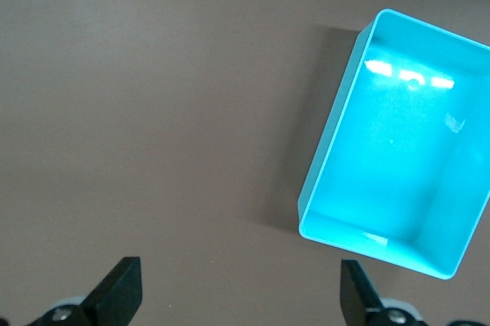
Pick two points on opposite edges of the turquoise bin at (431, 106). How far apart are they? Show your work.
True size ≈ 31.8 cm
Edges: (373, 257), (457, 36)
Size in pixels = sqrt((457 - 373)^2 + (257 - 36)^2) = 236 px
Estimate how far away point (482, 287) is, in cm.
59.9
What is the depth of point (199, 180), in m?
0.549
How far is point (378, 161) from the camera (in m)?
0.557
